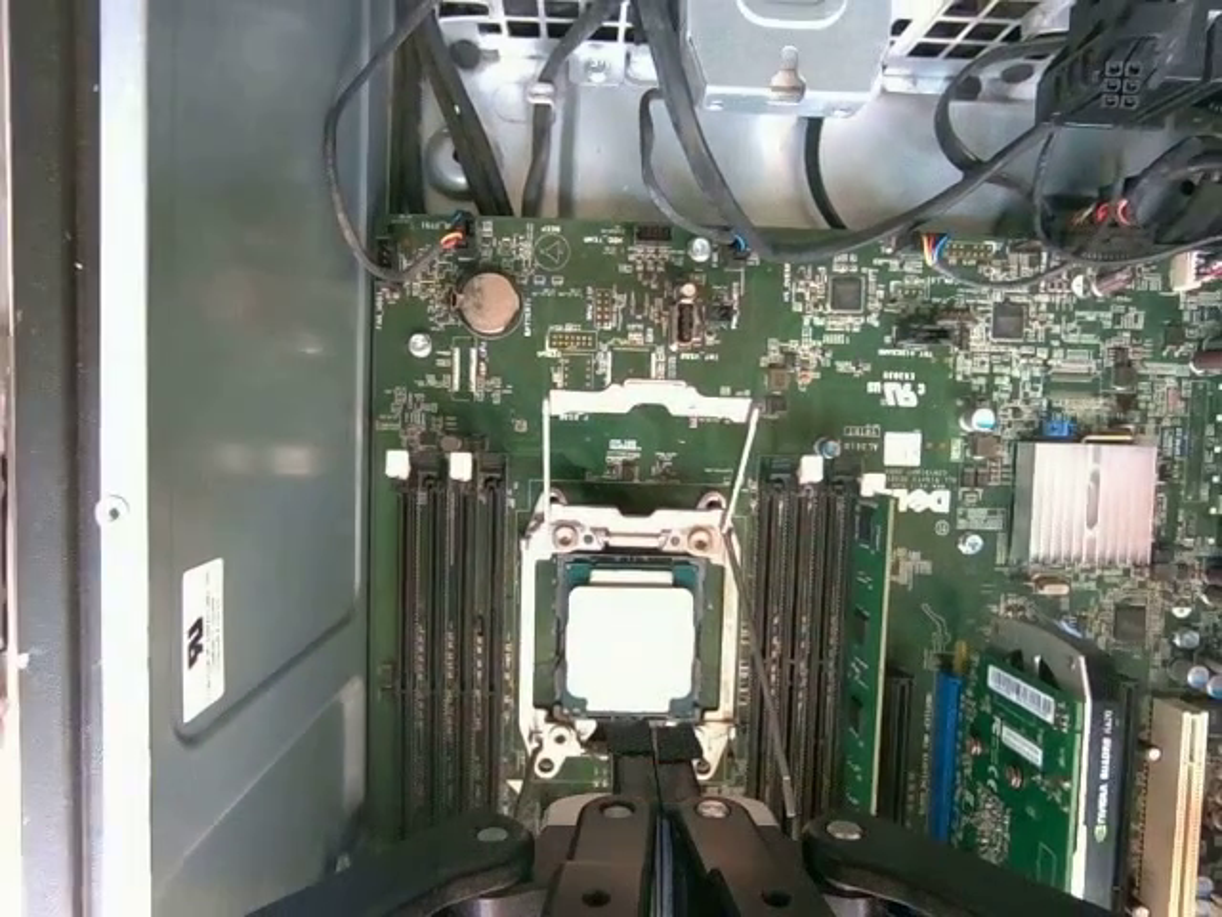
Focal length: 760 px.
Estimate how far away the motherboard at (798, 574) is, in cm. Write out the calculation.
True size ≈ 20.0 cm
Edge pixels: (787, 823), (812, 265)
Size in pixels = √((812 − 787)² + (823 − 265)²) = 559 px
Distance = focal length × true size / size in pixels = 760 × 20.0 / 559 = 27.2 cm
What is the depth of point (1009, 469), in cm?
27.1
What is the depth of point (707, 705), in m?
0.27
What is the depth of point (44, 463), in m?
0.11
